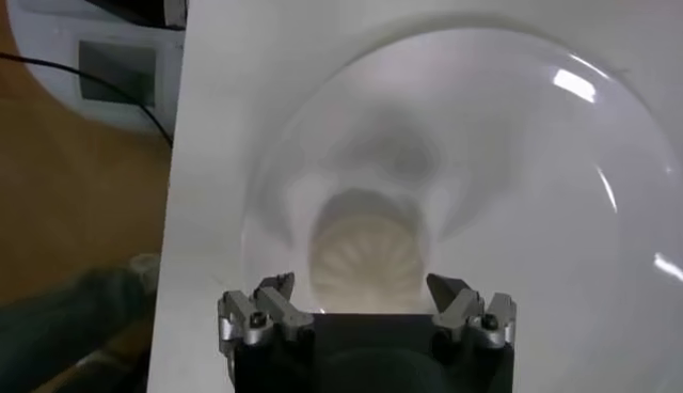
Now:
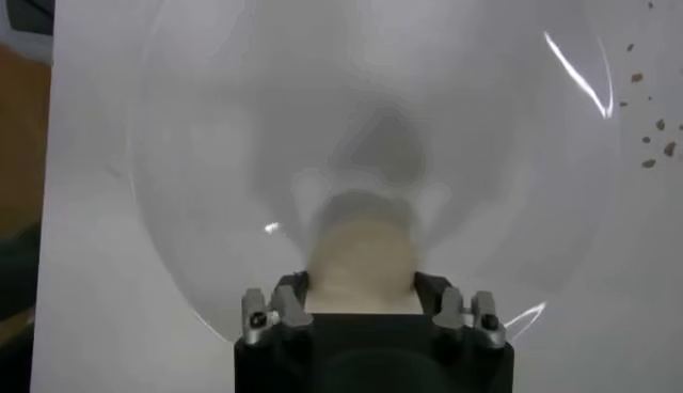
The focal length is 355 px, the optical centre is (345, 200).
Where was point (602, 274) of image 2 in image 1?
out of view
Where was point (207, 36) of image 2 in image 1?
[308, 162]
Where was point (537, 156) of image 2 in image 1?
[612, 257]
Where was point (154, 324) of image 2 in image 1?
out of view
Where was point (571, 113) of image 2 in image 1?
[646, 218]
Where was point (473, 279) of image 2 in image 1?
[553, 374]
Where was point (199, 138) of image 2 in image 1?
[297, 249]
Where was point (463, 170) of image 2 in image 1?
[541, 271]
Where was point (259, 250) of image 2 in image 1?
hidden
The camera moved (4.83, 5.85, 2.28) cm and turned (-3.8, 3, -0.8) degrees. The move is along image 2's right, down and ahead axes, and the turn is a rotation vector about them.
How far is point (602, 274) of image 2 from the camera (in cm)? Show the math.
Same point in image 1: out of view, so can't triangulate
Estimated depth ≈ 27.1 cm
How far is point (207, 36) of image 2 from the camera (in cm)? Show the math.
Same point in image 1: (308, 162)
Lens distortion: small
With the camera's turn undone = (308, 162) rotated by (3.8, -3, 0.8) degrees = (289, 137)
Shift in y = 137 - 36 = 101 px
Pixels from centre = 137 - 200 = -63 px
Depth = (focal length · move down - pixels from centre · move ahead) / shift = (355 · 5.85 - (-63) · 2.28) / 101 = (2076.75 - (-143.64)) / 101 = 2220.39 / 101 = 22.0 cm
